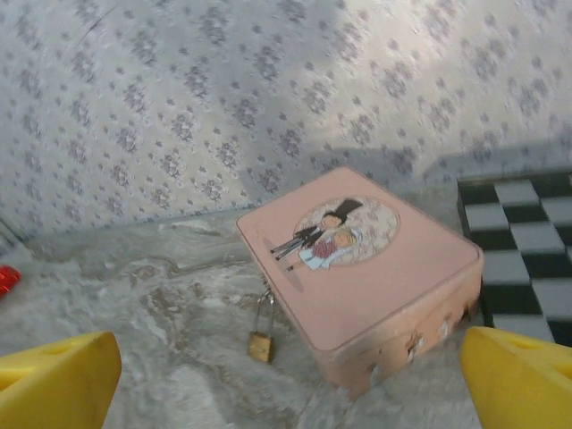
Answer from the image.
Across the image, toward the tiny brass padlock, which way does the pink box at 357,269 need to go? Left or right?
(A) right (B) left
B
Is the pink box at 357,269 more than 4 inches wide?
(A) No (B) Yes
B
Which vertical direction in the frame gets the tiny brass padlock over to the pink box at 357,269?
(A) down (B) up
B
